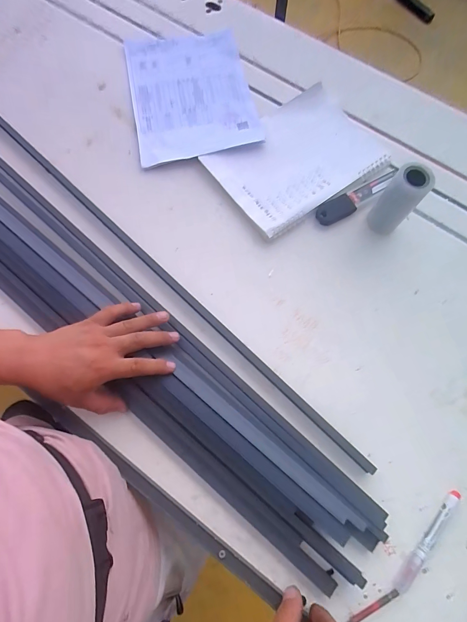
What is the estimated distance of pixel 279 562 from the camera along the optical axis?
0.383 m

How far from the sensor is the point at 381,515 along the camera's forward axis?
38.4 cm

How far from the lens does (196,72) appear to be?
58.6 centimetres

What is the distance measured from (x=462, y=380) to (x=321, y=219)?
0.300 meters

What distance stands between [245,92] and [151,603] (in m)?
0.779

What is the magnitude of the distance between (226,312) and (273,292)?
7.4cm

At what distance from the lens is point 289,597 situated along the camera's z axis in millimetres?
354

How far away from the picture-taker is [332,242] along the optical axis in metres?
0.504

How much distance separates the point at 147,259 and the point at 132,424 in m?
0.228

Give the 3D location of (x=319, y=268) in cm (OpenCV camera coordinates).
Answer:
(12.9, -6.4, 49.3)

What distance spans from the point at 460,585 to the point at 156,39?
0.946 meters

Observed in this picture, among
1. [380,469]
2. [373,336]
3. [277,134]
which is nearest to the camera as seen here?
[380,469]

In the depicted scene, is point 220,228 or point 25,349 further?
point 220,228

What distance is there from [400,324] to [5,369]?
0.499 metres

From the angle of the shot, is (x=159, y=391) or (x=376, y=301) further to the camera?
(x=376, y=301)

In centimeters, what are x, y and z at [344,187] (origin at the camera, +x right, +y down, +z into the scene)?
(17.6, -19.7, 51.9)

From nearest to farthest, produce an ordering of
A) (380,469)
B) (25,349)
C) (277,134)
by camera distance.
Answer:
(25,349)
(380,469)
(277,134)

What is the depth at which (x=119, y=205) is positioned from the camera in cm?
57.9

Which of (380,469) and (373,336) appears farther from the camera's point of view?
(373,336)

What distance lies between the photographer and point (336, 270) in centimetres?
49.4

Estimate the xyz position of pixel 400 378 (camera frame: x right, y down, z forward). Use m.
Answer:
(0.229, 0.092, 0.448)

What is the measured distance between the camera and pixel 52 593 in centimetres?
23.1

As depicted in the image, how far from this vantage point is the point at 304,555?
0.384m
